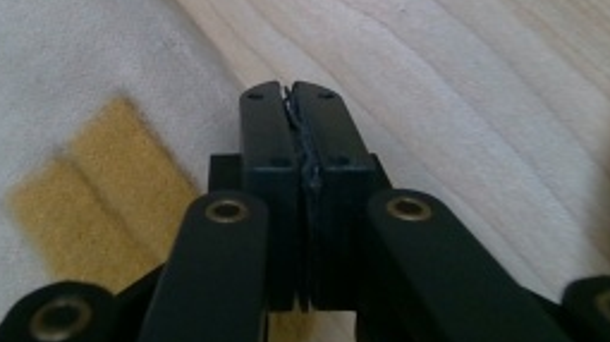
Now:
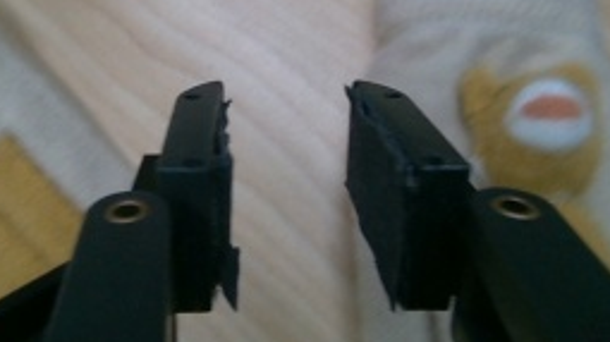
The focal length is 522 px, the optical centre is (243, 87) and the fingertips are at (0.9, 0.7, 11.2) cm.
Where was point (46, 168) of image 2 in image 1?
[178, 152]
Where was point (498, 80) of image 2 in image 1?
out of view
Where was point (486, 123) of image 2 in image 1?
out of view
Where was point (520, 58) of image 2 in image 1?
out of view
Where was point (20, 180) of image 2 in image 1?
[140, 166]
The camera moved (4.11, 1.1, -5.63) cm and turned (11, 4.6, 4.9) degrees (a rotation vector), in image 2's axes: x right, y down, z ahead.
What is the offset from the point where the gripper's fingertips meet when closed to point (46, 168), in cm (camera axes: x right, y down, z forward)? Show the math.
In image 1: (178, 152)
Lens distortion: small
Corrected for the turn = (178, 152) rotated by (-11, -4.6, -4.9) degrees = (142, 267)
Shift in y = 267 - 168 = 99 px
Pixels from centre = 267 - 87 = 180 px
Depth = (focal length × move down - pixels from centre × move ahead) / shift = (522 × 1.1 - 180 × (-5.63)) / 99 = (574.2 - (-1013.4)) / 99 = 1587.6 / 99 = 16.0 cm
Right of the camera = (x - centre x) × depth / focal length = (46 - 243) × 16.0 / 522 = -6.0 cm
Down from the camera = (y - centre y) × depth / focal length = (168 - 87) × 16.0 / 522 = 2.5 cm
Offset = (right, down, depth) - fingertips = (-6.0, 2.5, 16.0) - (0.9, 0.7, 11.2) = (-6.9, 1.8, 4.8) cm
If I closed now, would that point be between the fingertips? no
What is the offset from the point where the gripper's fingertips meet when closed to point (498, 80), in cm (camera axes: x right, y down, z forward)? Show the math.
In image 1: out of view, so can't triangulate
Depth ≈ 16.3 cm
Right of the camera = (x - centre x) × depth / focal length = (498 - 243) × 16.3 / 522 = 8.0 cm
Down from the camera = (y - centre y) × depth / focal length = (80 - 87) × 16.3 / 522 = -0.2 cm
Offset = (right, down, depth) - fingertips = (8.0, -0.2, 16.3) - (0.9, 0.7, 11.2) = (7.1, -0.9, 5.1) cm
If I closed now, would that point be between the fingertips? no
